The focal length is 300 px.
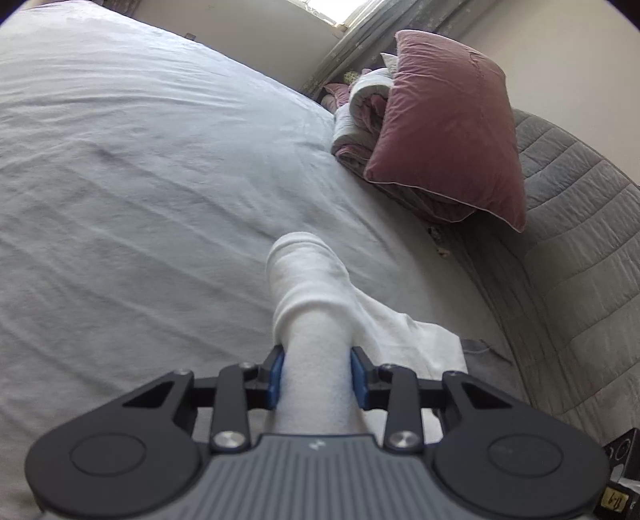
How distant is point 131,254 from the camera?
219 mm

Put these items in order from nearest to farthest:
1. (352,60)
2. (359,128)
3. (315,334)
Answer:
(315,334) < (359,128) < (352,60)

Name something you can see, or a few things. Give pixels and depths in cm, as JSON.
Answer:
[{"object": "quilted cover", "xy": [568, 224], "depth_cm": 61.1}, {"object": "pillow", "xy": [448, 124], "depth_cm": 55.4}, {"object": "garment", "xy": [308, 304], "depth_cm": 15.2}, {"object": "bed sheet", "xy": [140, 180], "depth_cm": 27.4}]

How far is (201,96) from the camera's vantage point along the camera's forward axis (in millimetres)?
522

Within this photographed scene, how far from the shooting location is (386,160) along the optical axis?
0.622 meters

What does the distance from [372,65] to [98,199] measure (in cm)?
213.8

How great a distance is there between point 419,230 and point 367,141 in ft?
0.908

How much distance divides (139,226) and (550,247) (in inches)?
34.18

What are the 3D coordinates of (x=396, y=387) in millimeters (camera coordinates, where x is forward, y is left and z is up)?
(88, -25, -33)

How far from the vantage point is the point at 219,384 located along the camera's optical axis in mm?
87

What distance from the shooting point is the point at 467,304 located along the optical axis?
0.607m

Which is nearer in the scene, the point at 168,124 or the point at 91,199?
the point at 91,199

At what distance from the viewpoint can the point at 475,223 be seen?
863mm

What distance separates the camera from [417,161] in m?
0.592

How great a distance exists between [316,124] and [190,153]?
644 mm

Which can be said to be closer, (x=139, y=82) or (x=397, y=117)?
(x=139, y=82)

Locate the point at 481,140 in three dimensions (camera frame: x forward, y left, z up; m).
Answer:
(0.543, -0.369, 0.317)

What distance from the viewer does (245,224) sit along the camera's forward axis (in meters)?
0.340
